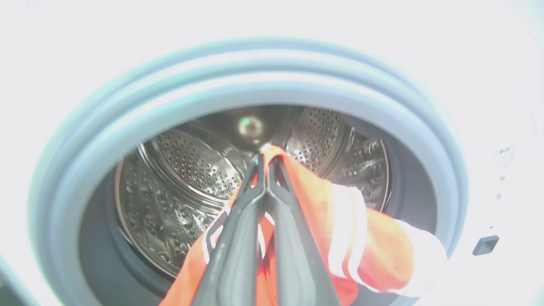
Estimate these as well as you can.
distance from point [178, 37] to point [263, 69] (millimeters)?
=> Just about 45 millimeters.
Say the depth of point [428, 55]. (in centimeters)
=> 11.5 centimeters from the camera.
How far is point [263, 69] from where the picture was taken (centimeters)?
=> About 11.2 centimeters from the camera.
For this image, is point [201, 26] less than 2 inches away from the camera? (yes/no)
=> No
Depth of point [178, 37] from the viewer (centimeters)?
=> Somewhere near 10.3 centimeters.
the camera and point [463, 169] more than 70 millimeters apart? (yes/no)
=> Yes
